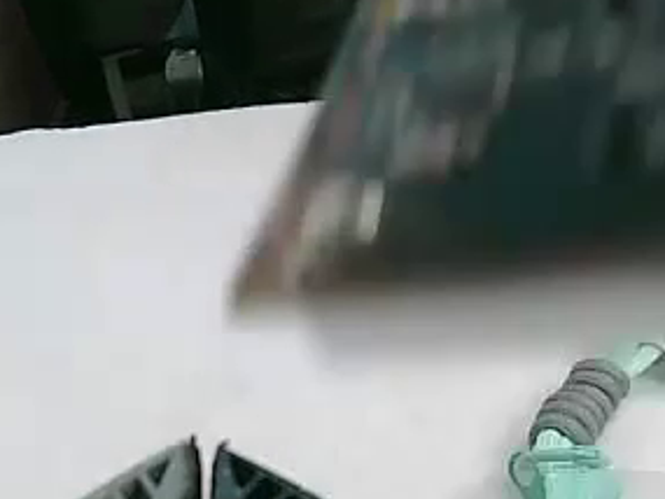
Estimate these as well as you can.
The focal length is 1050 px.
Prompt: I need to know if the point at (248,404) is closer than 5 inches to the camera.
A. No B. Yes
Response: A

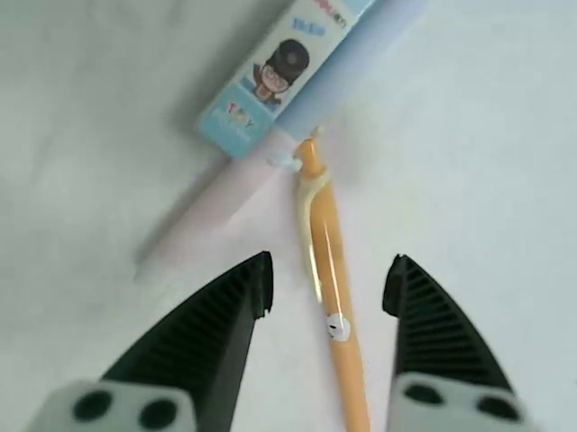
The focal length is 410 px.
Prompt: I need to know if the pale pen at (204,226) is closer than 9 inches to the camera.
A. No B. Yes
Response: B

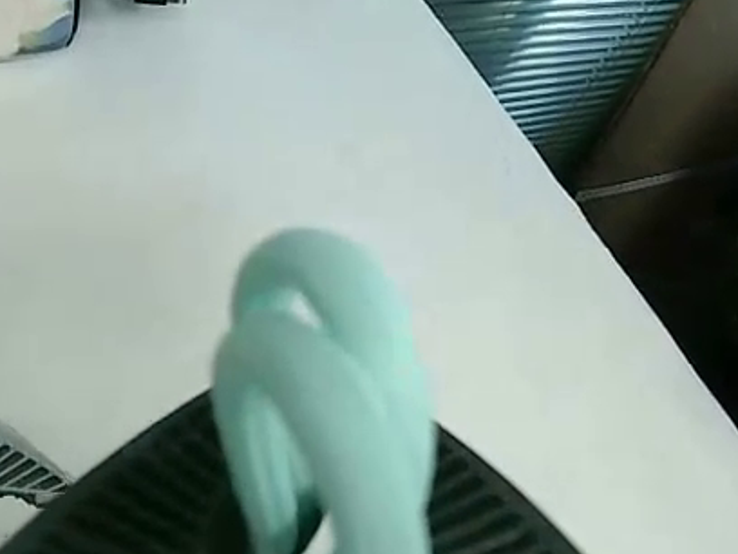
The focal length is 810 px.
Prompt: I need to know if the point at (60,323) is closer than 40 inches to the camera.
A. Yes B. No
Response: A

